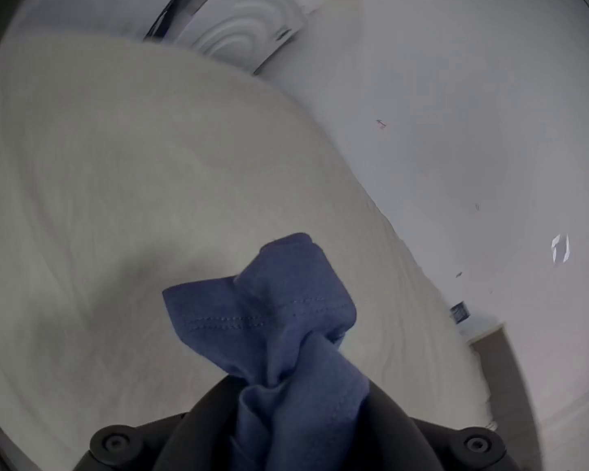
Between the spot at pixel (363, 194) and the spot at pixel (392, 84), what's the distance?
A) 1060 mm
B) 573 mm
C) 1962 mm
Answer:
B
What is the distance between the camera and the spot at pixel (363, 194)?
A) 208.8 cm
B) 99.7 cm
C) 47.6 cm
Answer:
B
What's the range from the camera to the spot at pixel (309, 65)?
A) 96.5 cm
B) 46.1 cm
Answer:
A
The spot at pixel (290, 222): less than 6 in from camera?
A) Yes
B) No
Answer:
B
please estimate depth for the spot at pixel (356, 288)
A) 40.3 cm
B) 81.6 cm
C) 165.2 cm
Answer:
A
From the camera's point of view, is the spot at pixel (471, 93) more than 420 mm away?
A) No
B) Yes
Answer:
B
